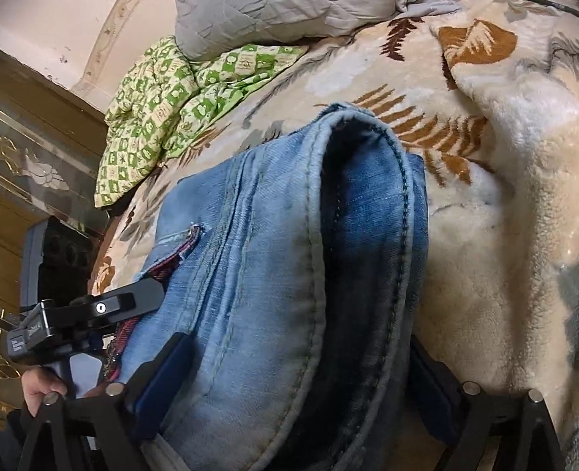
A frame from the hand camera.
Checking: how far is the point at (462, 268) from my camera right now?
Maybe 4.0 inches.
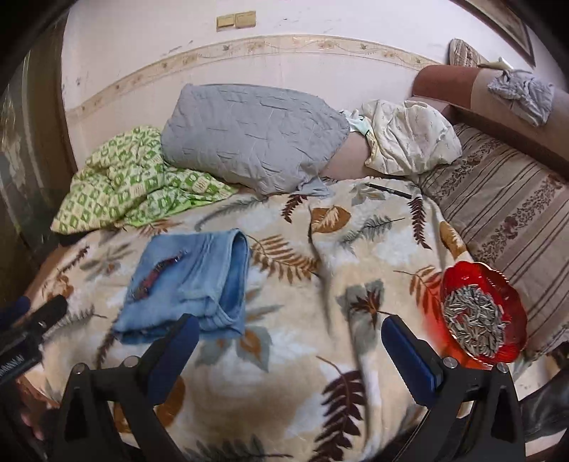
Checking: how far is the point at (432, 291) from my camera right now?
Maybe 12.5 inches.
